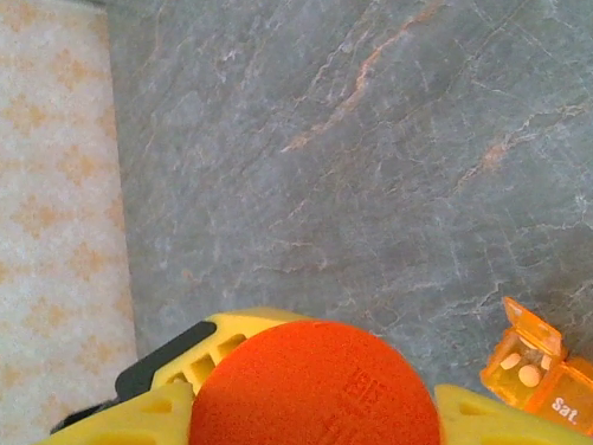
### I need to know: is pixel (289, 425) nearer the camera than pixel (104, 37) is? Write 1 for yes and 0 for no.
1

### Using depth, how far is pixel (81, 434) from pixel (474, 157), in cm? Digits only.
24.7

### Give an estimate of the distance between pixel (500, 163) and pixel (461, 120). Answer in cm. Digits only.
3.6

